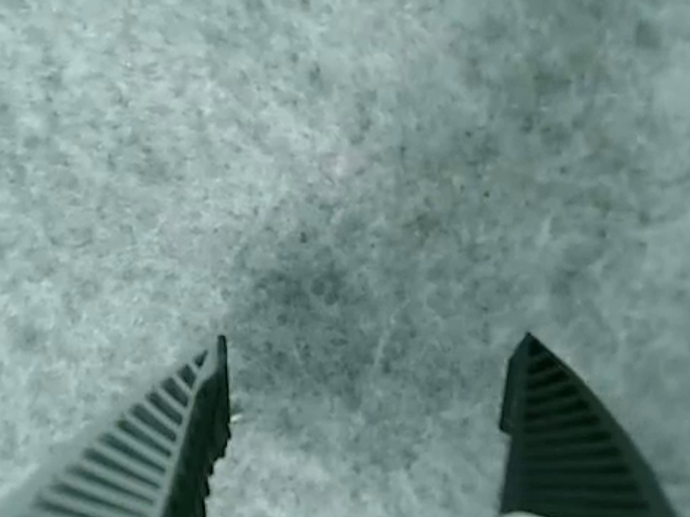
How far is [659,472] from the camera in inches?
5.84

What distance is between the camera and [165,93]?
11.5 centimetres

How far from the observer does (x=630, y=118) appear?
12.6 cm

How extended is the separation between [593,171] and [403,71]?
41 mm

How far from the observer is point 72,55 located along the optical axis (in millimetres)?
112

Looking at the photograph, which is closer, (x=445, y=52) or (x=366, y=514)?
(x=445, y=52)

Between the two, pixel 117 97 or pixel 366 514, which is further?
pixel 366 514

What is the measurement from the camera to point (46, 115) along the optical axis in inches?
4.48

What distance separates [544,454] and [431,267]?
0.047 metres

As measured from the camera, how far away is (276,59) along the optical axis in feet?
0.380

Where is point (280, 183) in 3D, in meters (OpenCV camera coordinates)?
(-0.012, -0.014, 0.122)

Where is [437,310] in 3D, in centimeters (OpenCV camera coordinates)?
(1.8, 1.0, 13.3)

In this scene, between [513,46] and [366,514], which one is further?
[366,514]

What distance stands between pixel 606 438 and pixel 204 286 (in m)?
0.072

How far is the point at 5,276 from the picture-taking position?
121 mm

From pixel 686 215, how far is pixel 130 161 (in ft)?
0.345

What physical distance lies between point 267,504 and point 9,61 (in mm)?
100

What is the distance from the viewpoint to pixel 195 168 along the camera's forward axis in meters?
0.119

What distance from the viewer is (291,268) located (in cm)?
12.7

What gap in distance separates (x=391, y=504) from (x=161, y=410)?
65 mm

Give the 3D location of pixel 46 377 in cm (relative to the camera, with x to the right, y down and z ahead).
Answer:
(-5.8, 2.3, 12.8)
